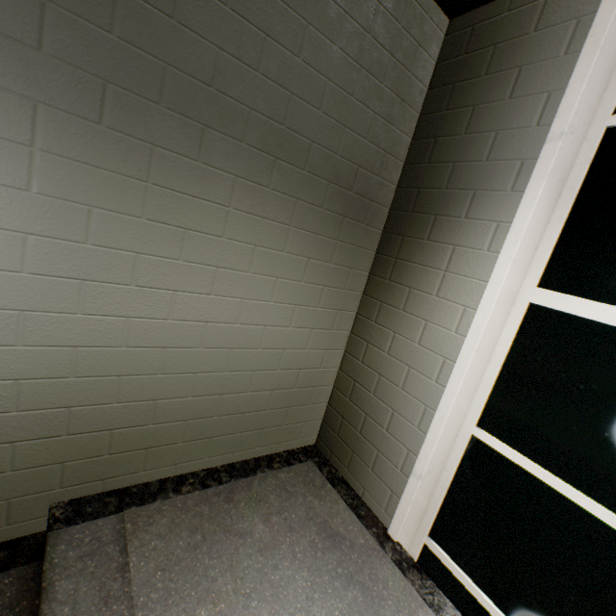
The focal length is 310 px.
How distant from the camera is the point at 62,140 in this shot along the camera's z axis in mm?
1225

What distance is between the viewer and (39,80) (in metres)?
1.14

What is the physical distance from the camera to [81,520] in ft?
5.32

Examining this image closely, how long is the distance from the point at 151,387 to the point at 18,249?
0.90 m

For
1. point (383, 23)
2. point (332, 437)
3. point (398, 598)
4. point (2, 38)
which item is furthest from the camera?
point (332, 437)

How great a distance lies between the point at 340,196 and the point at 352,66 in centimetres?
72

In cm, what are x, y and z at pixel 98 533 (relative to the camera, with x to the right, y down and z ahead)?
(-107, 116, 158)

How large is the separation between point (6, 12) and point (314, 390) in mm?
2489

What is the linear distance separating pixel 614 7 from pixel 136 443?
10.7 ft

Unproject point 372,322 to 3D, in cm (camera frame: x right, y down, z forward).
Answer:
(49, 11, 237)

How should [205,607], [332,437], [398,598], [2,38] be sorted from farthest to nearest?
[332,437] → [398,598] → [205,607] → [2,38]

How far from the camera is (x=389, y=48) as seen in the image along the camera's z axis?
189cm

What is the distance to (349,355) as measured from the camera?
8.27 feet

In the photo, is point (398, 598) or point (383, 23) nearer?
point (398, 598)

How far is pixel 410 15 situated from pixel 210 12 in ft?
4.26

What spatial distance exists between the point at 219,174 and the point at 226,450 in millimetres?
1837

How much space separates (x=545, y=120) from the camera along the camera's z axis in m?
1.58

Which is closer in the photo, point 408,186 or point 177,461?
point 177,461

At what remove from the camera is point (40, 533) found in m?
1.67

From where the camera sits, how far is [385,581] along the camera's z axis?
175 cm

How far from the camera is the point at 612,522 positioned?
1382 millimetres

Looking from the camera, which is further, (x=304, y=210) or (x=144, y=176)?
(x=304, y=210)

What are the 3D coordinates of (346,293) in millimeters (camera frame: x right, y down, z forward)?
(293, -115, 2371)
